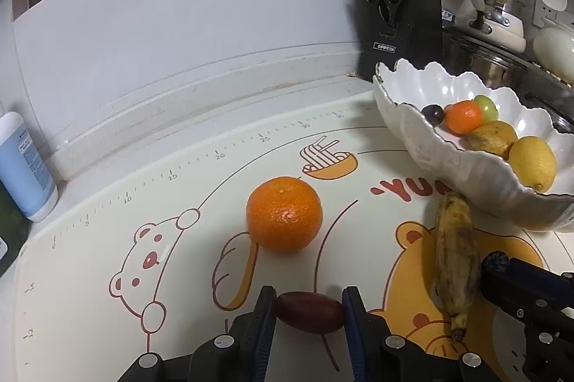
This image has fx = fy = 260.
(1) Along the viewing direction, how far away is the knife block near (416, 40) in metres?
Solution: 0.300 metres
(2) Grasp planning: width of the orange near (285, 207) in metres?
Solution: 0.043 metres
(3) Give me the depth of the orange near (285, 207). Answer in metres.
Solution: 0.139 metres
